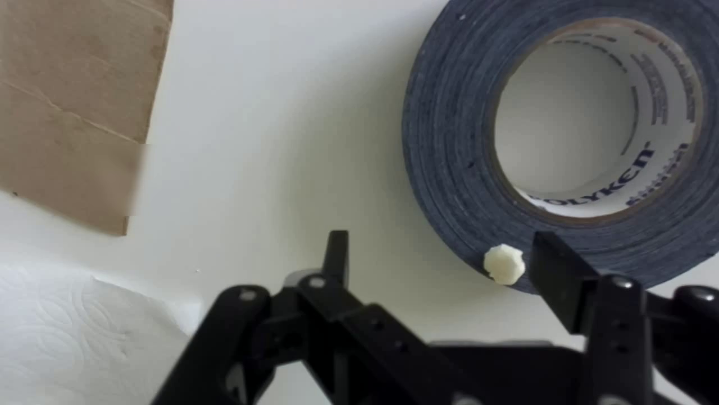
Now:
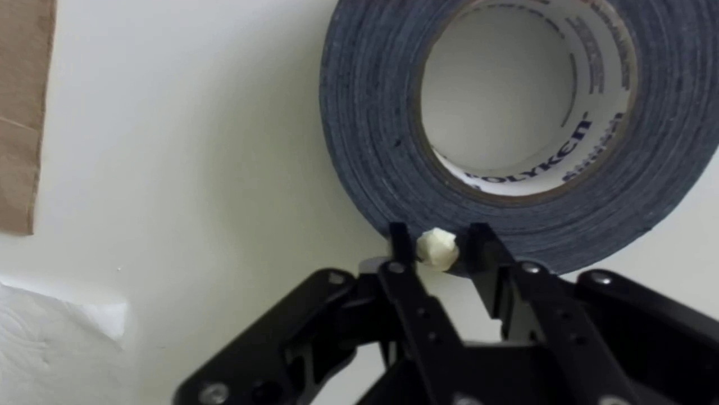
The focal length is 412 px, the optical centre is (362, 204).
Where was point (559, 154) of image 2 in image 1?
[620, 180]
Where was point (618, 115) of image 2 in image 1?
[682, 145]
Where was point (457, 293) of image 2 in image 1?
[512, 310]
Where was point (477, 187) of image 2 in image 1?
[543, 207]
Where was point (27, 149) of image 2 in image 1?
[130, 160]
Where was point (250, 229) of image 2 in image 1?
[319, 239]
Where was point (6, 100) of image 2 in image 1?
[117, 116]
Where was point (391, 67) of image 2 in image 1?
[469, 96]
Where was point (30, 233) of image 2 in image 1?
[124, 234]
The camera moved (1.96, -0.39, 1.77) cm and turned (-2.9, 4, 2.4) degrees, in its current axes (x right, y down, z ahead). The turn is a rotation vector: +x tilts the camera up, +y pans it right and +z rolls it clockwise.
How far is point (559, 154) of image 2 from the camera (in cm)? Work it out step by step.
Match in image 1: (620, 180)
Lens distortion: small
With the camera's turn undone = (620, 180) rotated by (2.9, -4, -2.4) degrees = (581, 151)
Parallax in x = 581 − 559 = 22 px
Pixels from centre = 581 − 362 = 219 px
Depth = (focal length × move right − pixels from centre × move ahead) / parallax = (412 × 1.96 − 219 × 1.77) / 22 = (807.52 − 387.63) / 22 = 419.89 / 22 = 19.1 cm
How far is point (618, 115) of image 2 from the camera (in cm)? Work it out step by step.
Match in image 1: (682, 145)
Lens distortion: small
With the camera's turn undone = (682, 145) rotated by (2.9, -4, -2.4) degrees = (638, 115)
Parallax in x = 638 − 618 = 20 px
Pixels from centre = 638 − 362 = 276 px
Depth = (focal length × move right − pixels from centre × move ahead) / parallax = (412 × 1.96 − 276 × 1.77) / 20 = (807.52 − 488.52) / 20 = 319 / 20 = 15.9 cm
